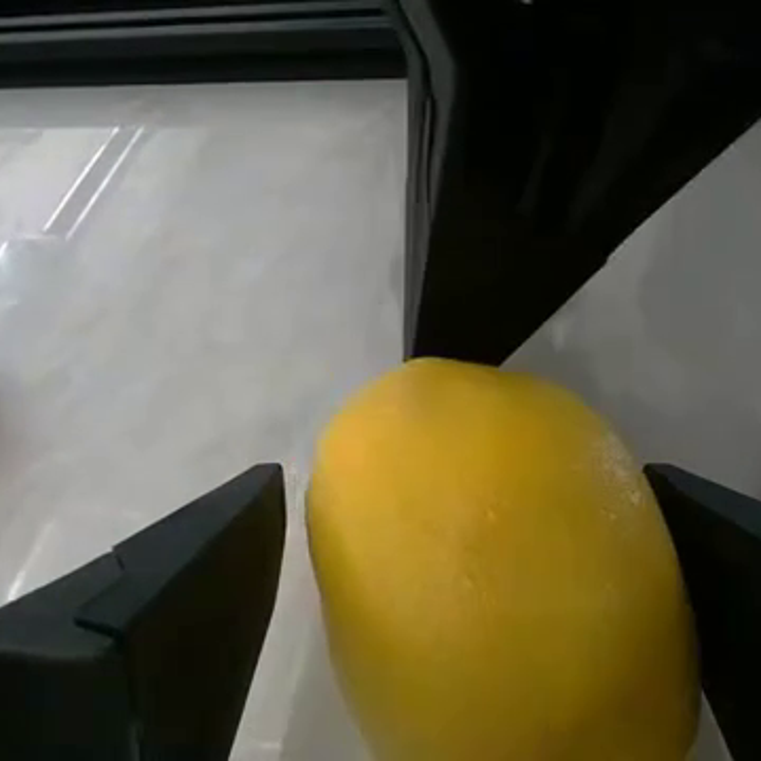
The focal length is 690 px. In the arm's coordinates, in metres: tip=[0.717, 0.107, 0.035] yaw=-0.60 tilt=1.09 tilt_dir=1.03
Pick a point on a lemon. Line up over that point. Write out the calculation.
Lemon: pixel (497, 561)
Going straight down, the gripper lands at: (466, 507)
Offset right in the image: about 0.004 m
Offset up in the image: about -0.019 m
Image right, in the arm's axes = (cos(yaw), sin(yaw)) = (cos(-0.60), sin(-0.60)) = (0.825, -0.565)
Image up, in the arm's axes = (-sin(yaw), cos(yaw)) = (0.565, 0.825)
Move = offset right * image right + offset up * image up = 0.004 * (0.825, -0.565) + (-0.019) * (0.565, 0.825) = (-0.007, -0.018) m
Target = tip + move = (0.717, 0.107) + (-0.007, -0.018) = (0.710, 0.089) m
Distance to move = sqrt((-0.007)^2 + (-0.018)^2) = 0.019 m
Already lined up (within 0.02 m)? 0.019 < 0.02, so yes
